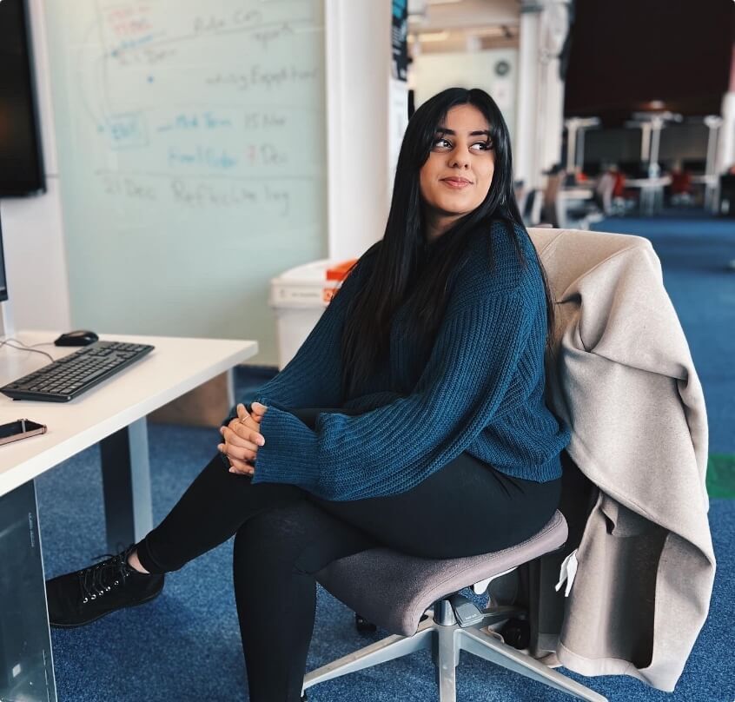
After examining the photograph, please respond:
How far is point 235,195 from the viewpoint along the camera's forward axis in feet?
10.9

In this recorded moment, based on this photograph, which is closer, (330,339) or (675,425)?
(675,425)

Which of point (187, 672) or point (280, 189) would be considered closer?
point (187, 672)

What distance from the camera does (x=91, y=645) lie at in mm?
1686

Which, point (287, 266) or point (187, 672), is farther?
point (287, 266)

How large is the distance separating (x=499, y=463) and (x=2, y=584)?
803 millimetres

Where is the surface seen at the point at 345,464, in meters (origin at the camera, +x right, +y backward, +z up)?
(-0.03, -1.14, -0.18)

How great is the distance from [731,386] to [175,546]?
306 centimetres

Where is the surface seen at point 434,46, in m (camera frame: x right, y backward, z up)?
(0.96, -10.52, 4.35)

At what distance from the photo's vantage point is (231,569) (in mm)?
2031

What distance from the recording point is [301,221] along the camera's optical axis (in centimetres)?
327

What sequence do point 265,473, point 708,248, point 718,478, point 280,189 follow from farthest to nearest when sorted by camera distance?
point 708,248
point 280,189
point 718,478
point 265,473

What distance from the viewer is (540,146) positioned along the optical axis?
32.0 ft

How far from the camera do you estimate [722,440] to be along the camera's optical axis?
288 centimetres

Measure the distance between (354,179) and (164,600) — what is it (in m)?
1.88

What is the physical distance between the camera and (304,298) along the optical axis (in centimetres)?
272

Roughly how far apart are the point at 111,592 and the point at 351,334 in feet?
2.22

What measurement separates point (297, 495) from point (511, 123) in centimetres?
868

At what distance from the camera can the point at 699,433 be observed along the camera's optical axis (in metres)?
1.19

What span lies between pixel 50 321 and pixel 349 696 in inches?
109

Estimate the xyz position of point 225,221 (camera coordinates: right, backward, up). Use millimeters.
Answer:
(-650, -3369, 595)

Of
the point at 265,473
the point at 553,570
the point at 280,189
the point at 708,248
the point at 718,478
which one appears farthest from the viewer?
the point at 708,248

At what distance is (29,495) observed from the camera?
1.16 m
